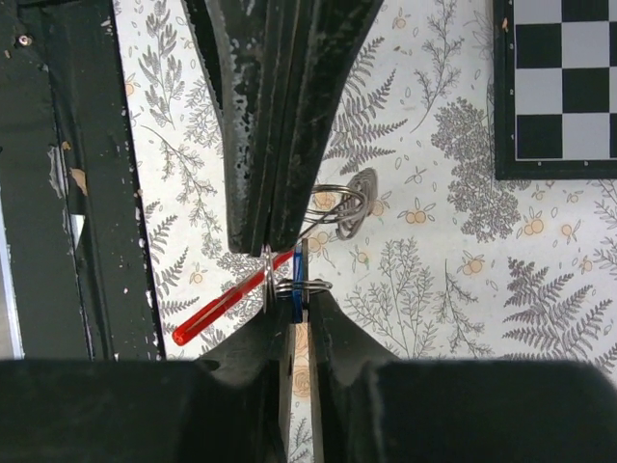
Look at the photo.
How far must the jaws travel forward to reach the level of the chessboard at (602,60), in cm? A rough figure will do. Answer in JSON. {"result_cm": 23}
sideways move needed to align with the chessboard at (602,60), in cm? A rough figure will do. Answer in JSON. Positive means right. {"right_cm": 23}
